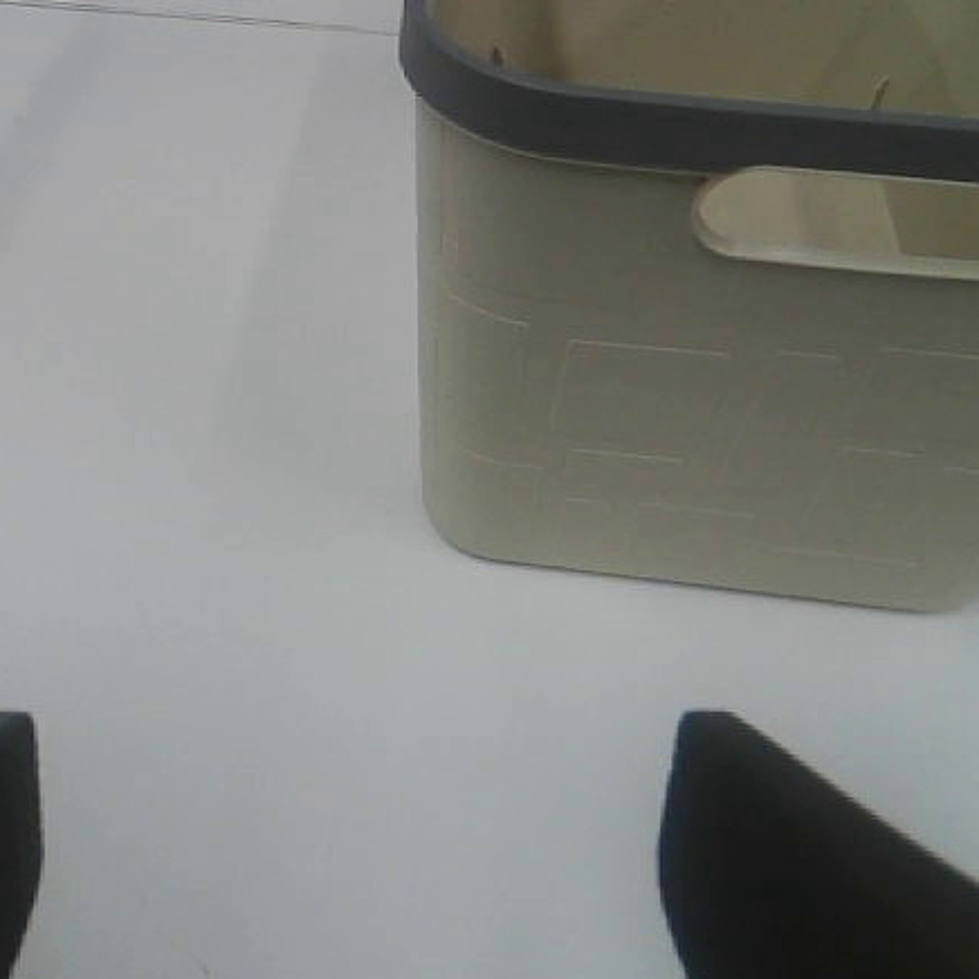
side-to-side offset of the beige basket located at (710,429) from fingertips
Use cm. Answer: 11.6cm right
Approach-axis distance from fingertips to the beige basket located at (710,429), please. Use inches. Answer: 9.1in
